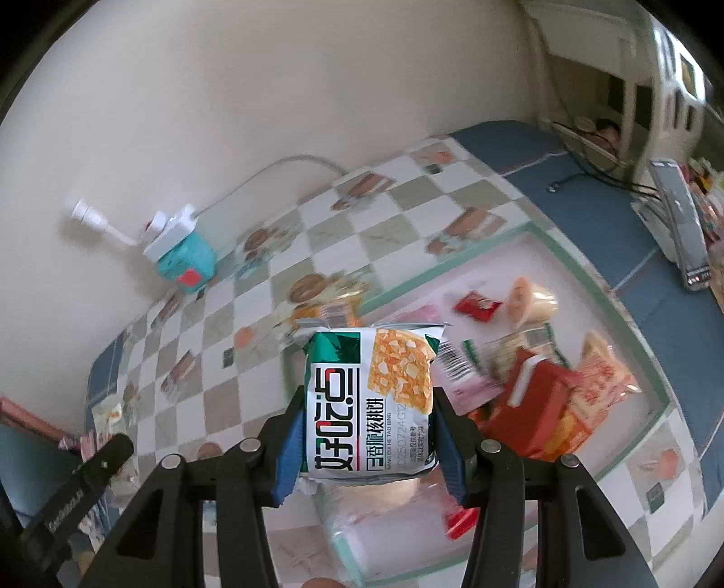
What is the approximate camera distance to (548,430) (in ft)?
0.453

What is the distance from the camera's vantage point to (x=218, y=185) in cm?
36.3

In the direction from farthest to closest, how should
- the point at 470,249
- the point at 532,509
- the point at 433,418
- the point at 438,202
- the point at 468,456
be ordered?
the point at 438,202 > the point at 470,249 > the point at 532,509 > the point at 433,418 > the point at 468,456

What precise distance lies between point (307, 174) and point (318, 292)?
0.233m

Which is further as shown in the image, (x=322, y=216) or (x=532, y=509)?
(x=322, y=216)

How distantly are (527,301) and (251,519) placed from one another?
0.220m

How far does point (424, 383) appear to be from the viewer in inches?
3.85

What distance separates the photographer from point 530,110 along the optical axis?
38.1 cm

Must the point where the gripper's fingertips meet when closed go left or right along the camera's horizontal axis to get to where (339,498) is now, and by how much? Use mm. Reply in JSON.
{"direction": "left", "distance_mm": 19}

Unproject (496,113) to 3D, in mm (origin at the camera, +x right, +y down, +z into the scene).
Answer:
(253, -400, 388)

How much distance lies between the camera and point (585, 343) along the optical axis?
6.23 inches

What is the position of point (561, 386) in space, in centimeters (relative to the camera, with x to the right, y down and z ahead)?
(11.9, 4.1, 13.6)

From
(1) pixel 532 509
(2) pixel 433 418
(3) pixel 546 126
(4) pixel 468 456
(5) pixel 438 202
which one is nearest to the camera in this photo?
(4) pixel 468 456

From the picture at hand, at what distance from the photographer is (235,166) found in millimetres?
350

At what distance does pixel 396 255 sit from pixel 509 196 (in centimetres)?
17.1

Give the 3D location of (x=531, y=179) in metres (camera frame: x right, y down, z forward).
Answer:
(0.227, -0.192, 0.298)

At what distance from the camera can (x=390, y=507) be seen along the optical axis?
148 millimetres

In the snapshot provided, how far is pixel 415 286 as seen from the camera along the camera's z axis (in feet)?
0.836

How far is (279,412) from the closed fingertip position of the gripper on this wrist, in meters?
0.168

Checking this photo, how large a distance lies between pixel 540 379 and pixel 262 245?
1.340ft

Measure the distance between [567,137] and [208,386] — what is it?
0.698 meters

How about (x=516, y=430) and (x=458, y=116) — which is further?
(x=458, y=116)

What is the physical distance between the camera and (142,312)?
0.467 metres

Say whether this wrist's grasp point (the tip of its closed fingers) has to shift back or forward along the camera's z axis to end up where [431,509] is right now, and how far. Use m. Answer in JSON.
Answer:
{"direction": "forward", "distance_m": 0.045}

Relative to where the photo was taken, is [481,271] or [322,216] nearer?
[481,271]

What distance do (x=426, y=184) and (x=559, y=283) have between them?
22.6 centimetres

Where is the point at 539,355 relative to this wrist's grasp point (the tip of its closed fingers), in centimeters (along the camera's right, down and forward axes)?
(11.8, -1.1, 3.5)
